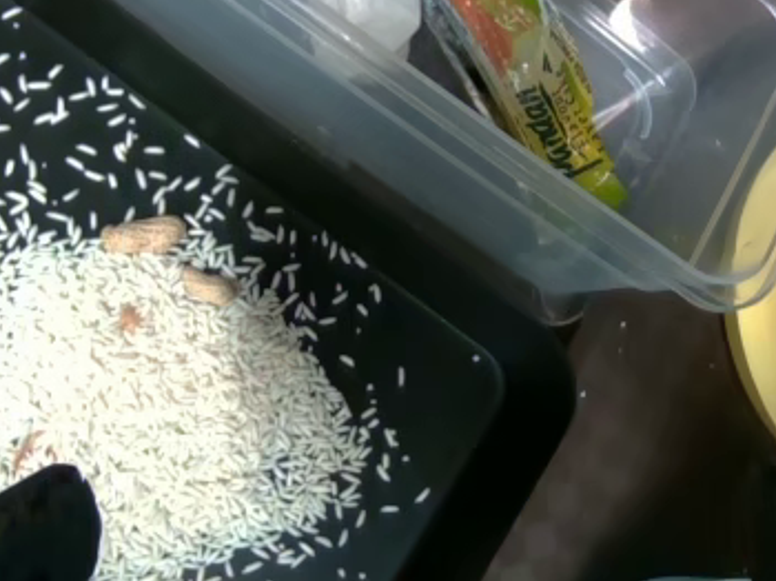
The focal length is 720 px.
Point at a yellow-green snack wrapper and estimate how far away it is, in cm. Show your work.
Location: (491, 21)
Edges: (469, 88), (571, 38)
Apparent size = √((571 − 469)² + (88 − 38)²) = 114 px
Actual size ≈ 4.5 cm
Distance from the camera = focal length × actual size ÷ apparent size = 720 × 4.5 ÷ 114 = 28.4 cm
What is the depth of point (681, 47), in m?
0.30
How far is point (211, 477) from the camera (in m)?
0.24
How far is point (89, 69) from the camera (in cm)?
25.4
